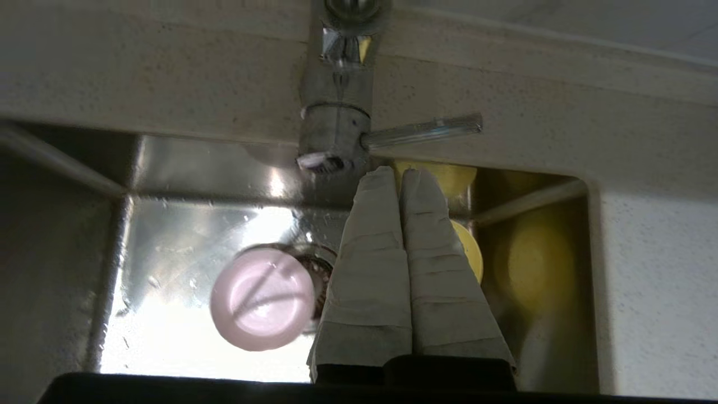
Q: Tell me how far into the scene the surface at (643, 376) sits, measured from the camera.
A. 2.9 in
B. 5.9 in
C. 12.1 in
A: C.
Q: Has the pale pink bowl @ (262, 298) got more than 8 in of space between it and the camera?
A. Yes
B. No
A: A.
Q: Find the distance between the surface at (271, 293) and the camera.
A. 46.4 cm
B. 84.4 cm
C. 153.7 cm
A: A.
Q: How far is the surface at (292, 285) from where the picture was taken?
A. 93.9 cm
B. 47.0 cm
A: B.
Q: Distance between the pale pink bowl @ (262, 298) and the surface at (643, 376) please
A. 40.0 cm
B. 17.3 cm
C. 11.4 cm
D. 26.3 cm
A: A.
